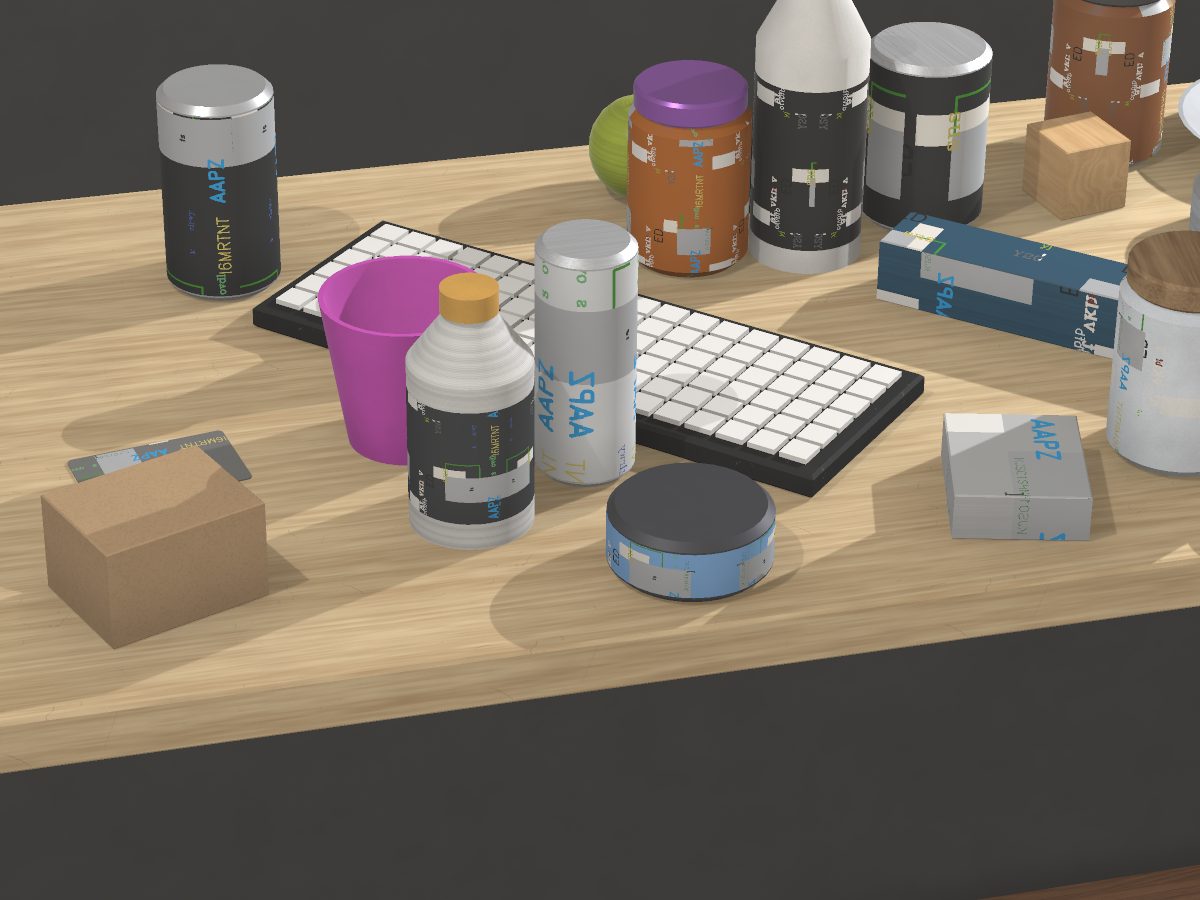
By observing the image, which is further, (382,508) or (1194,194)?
(1194,194)

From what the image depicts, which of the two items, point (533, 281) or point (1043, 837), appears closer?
point (533, 281)

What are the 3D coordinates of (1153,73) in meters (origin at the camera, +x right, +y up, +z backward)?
(0.339, 0.230, -2.114)

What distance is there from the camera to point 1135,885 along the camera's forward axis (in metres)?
2.818

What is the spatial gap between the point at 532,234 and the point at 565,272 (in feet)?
1.053

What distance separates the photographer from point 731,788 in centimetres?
267.9

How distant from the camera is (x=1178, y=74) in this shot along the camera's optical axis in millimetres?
2460

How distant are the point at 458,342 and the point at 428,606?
131 mm

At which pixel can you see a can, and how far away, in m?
(926, 123), 2.022 m

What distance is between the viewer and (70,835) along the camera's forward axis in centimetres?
254.3

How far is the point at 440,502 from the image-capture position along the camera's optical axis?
1745 millimetres

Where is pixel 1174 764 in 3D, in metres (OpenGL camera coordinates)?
(0.462, -0.253, -2.782)

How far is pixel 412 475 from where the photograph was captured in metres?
1.755

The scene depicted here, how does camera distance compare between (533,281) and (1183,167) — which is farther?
(1183,167)

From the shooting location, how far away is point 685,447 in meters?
1.829

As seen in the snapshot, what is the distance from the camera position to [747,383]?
1875mm

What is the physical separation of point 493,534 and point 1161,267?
37.2cm

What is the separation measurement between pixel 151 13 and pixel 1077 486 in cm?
77.6
